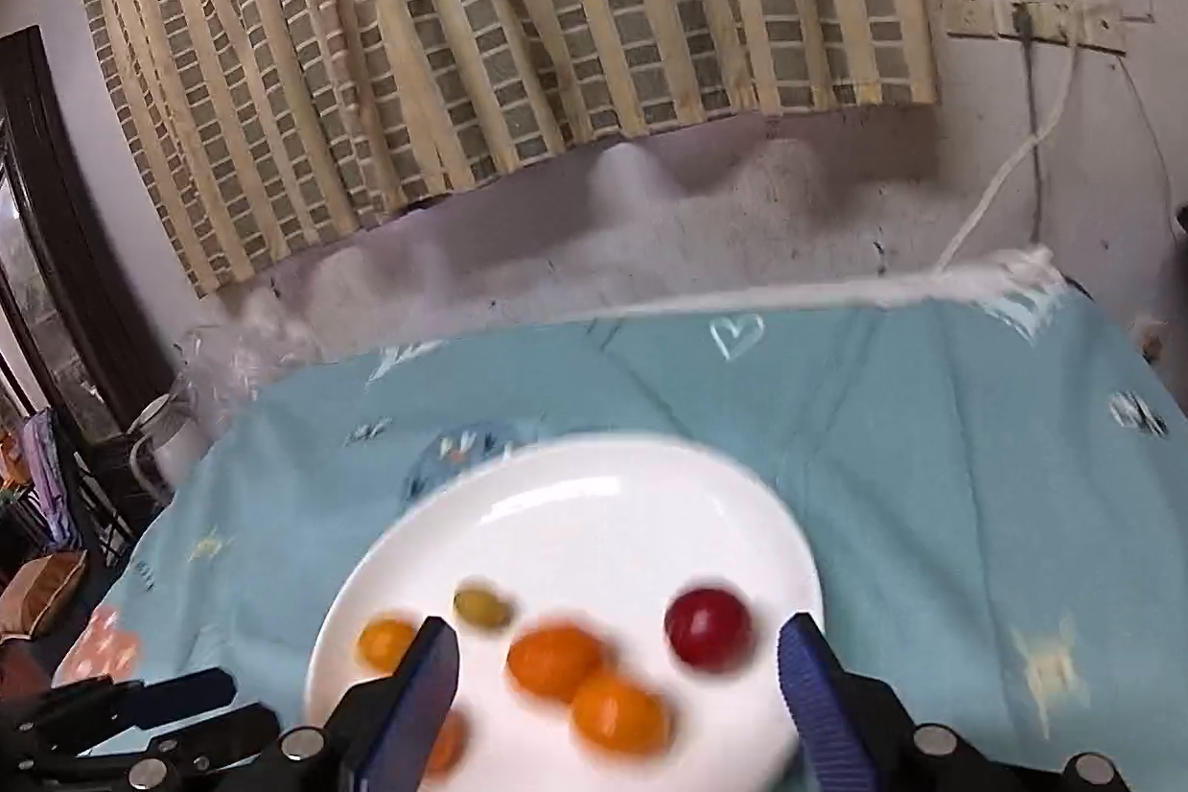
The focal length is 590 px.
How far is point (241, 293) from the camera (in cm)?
110.8
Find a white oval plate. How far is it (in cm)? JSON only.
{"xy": [594, 529], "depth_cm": 32.1}
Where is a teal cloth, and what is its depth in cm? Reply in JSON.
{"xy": [973, 495], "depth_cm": 26.2}
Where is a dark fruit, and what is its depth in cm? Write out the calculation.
Position in the image: (707, 625)
Edges: (664, 629), (753, 629)
Size in the image = 753 − 664 = 89 px
Actual size ≈ 3.6 cm
Depth = focal length × actual size ÷ size in the image = 590 × 3.6 ÷ 89 = 23.9 cm
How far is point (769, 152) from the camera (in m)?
0.79
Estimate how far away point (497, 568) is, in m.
0.32
